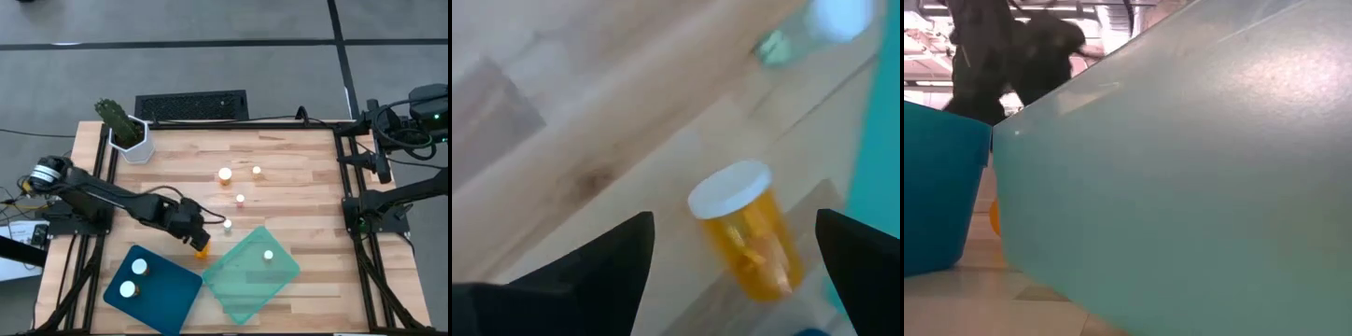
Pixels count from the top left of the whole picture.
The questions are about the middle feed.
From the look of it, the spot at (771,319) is 20 cm from the camera.
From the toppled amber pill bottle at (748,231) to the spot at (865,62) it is 15 cm.
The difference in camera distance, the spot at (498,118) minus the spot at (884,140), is -5 cm.
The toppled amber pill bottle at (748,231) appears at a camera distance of 15 cm.
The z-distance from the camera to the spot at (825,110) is 20 cm.
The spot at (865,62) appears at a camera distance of 20 cm.
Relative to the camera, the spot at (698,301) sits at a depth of 19 cm.
